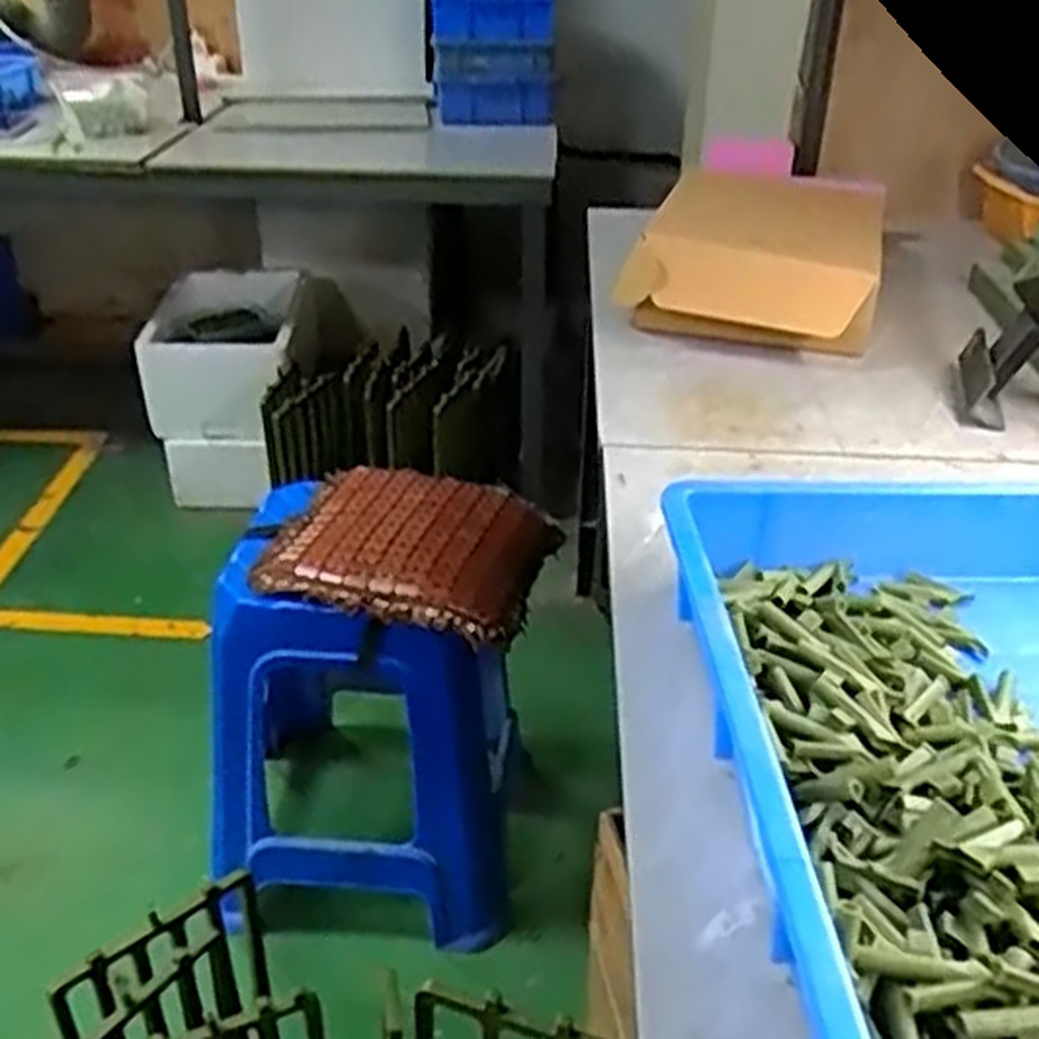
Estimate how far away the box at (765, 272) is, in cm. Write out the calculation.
Edge pixels: (624, 260), (880, 290)
Actual size ≈ 30.4 cm
Apparent size = √((880 − 624)² + (290 − 260)²) = 258 px
Focal length ≈ 1090 px
Distance = focal length × actual size ÷ apparent size = 1090 × 30.4 ÷ 258 = 128.4 cm
